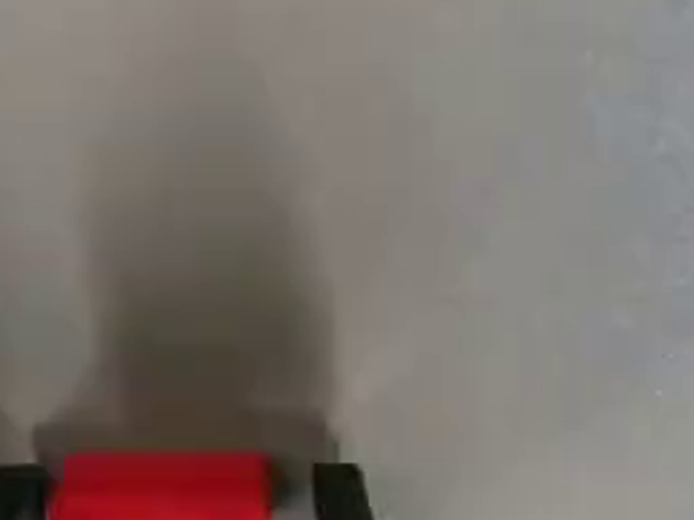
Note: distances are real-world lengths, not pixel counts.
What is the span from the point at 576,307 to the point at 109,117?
7.2 centimetres

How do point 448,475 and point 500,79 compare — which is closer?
point 500,79

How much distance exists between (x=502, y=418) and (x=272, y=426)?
0.112 ft

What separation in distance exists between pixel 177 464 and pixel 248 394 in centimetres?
1.5

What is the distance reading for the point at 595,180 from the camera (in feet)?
0.492

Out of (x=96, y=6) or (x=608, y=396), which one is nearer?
(x=96, y=6)

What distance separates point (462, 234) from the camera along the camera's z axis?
0.497 feet

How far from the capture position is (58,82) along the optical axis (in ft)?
0.460

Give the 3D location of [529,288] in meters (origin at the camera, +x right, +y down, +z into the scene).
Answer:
(0.026, 0.004, 0.155)

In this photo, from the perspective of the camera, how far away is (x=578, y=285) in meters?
0.155

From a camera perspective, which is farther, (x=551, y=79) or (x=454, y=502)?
(x=454, y=502)

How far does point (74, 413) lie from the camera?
158mm

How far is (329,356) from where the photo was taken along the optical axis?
15.7 centimetres

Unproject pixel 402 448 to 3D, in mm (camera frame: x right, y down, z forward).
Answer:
(8, 28, 163)

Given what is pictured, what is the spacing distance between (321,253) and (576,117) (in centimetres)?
4.0

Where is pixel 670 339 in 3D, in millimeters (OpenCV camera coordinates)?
(46, 11, 159)

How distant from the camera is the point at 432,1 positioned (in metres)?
0.140

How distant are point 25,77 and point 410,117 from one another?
53 mm

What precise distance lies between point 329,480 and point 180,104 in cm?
5.5

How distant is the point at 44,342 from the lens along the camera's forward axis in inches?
6.03

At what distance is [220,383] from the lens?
157 millimetres
